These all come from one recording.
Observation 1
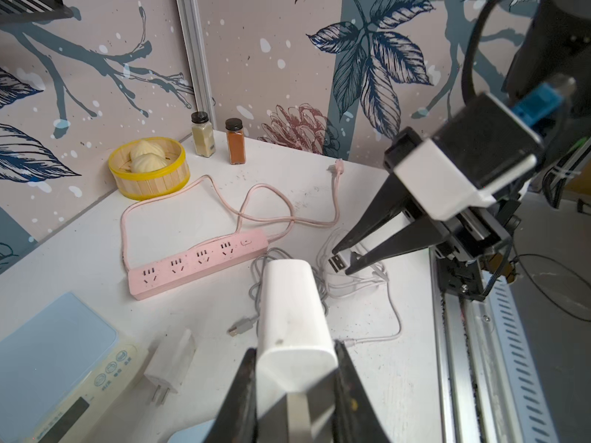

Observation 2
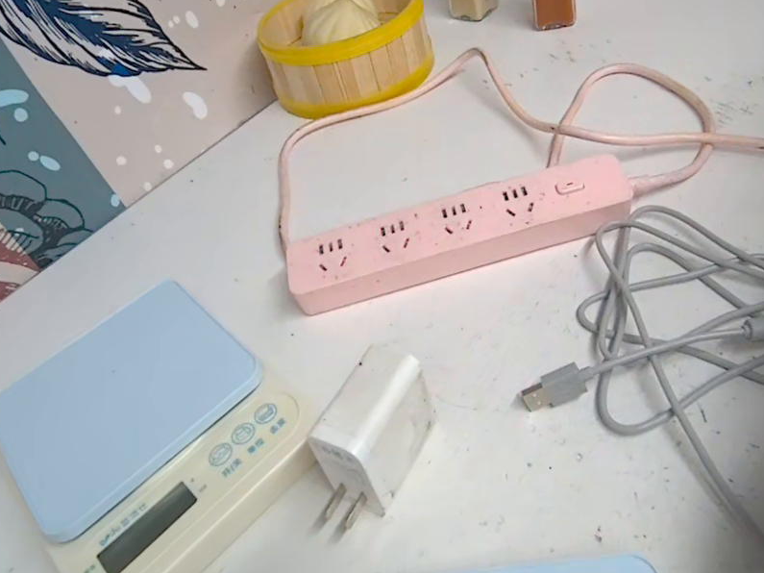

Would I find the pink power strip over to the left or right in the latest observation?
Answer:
right
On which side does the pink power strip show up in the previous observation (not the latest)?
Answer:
left
